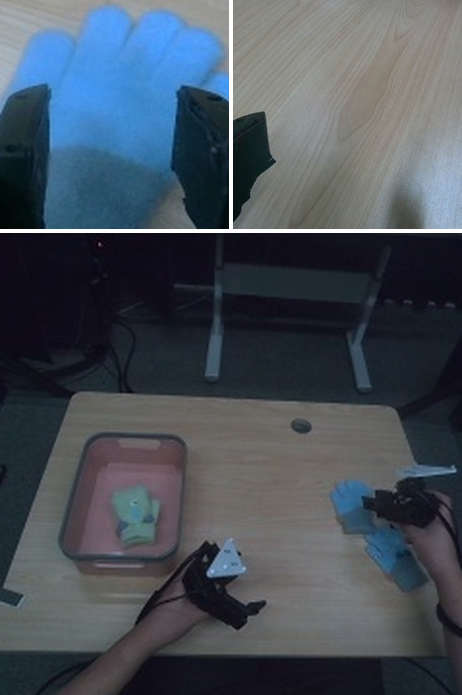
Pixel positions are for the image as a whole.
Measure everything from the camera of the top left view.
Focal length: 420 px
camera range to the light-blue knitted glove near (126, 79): 16 centimetres.
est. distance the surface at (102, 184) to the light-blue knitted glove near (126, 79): 5 centimetres.
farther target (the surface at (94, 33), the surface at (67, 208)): The surface at (94, 33).
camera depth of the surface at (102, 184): 14 centimetres.
